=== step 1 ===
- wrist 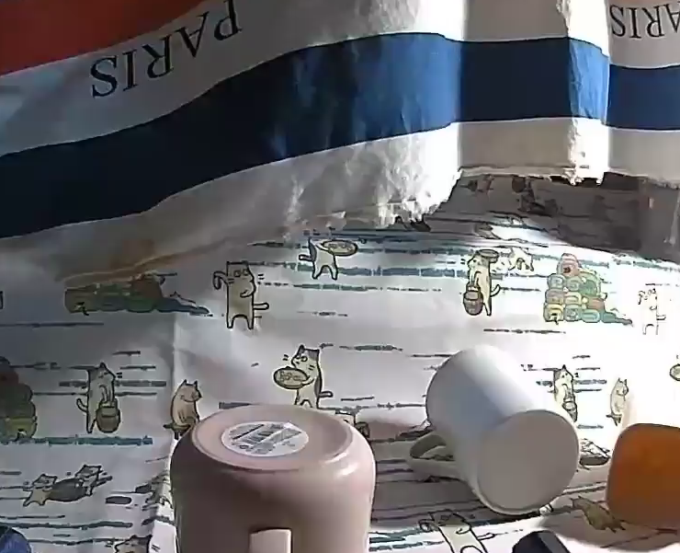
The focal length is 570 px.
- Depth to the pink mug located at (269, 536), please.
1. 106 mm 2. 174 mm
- 2.
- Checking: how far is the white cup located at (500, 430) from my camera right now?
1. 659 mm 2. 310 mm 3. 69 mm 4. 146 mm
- 2.
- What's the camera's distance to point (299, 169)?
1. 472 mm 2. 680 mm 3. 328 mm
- 3.
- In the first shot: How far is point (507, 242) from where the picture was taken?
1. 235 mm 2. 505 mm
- 2.
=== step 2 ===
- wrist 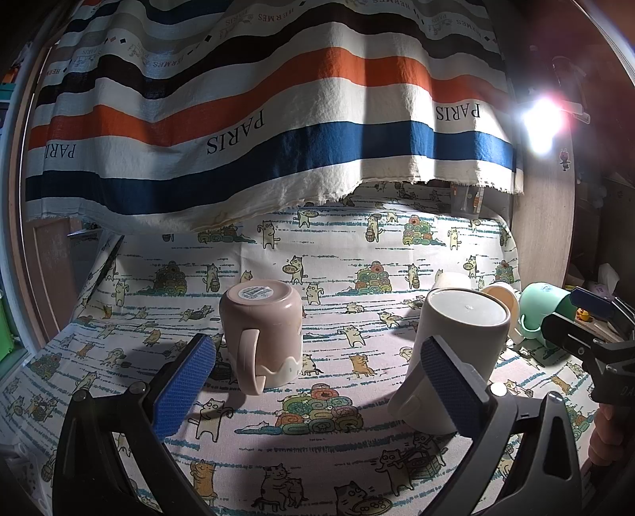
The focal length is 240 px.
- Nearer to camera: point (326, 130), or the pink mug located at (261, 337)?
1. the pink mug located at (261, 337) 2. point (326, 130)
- 1.
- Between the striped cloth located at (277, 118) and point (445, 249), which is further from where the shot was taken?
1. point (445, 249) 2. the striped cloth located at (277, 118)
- 1.
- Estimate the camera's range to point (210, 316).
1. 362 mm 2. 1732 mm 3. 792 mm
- 1.
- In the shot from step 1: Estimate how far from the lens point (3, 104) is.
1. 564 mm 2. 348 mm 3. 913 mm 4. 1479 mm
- 2.
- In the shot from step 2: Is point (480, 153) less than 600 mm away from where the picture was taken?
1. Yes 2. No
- 1.
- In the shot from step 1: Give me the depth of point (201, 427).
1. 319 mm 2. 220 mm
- 2.
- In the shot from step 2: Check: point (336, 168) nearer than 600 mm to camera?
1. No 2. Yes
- 2.
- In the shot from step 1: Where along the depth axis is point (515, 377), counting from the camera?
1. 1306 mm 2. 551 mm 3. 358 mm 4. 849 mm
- 3.
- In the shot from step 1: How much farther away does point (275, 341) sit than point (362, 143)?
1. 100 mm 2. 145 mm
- 1.
